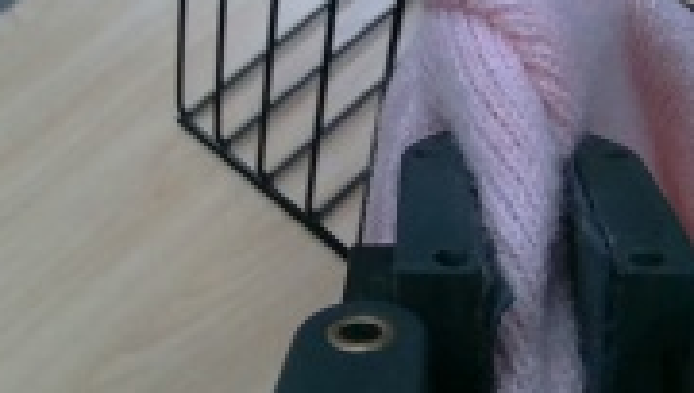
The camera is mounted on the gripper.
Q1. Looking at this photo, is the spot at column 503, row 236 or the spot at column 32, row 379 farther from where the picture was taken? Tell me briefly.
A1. the spot at column 32, row 379

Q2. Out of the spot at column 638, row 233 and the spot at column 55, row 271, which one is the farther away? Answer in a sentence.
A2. The spot at column 55, row 271 lies farther out.

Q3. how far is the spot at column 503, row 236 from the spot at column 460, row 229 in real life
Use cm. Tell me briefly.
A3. roughly 0.8 centimeters

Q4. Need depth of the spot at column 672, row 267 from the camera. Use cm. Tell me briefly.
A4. Approximately 7.6 centimeters.

